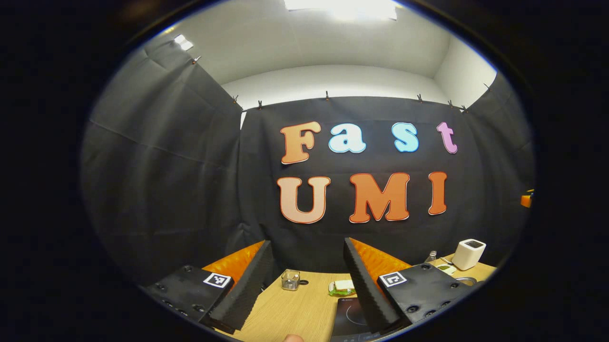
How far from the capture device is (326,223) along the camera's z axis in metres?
0.81

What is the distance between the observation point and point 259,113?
1.21 meters

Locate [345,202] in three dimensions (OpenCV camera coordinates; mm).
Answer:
(231, 183, 812)

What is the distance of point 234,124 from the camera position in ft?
3.65

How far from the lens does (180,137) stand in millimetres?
551

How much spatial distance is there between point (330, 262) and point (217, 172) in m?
0.92

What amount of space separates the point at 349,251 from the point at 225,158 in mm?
1002

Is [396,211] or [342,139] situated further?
[342,139]

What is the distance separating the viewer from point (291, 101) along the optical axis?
1180 mm

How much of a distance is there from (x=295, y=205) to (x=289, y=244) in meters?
0.28

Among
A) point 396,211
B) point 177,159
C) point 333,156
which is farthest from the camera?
point 333,156

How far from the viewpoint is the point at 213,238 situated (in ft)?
2.06

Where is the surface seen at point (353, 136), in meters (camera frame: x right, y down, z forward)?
(0.321, -0.276, 0.933)

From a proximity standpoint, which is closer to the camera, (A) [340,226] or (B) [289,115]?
(A) [340,226]

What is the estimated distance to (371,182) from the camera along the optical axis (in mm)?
799

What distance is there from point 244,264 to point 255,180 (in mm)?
973

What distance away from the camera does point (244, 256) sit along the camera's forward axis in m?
0.10
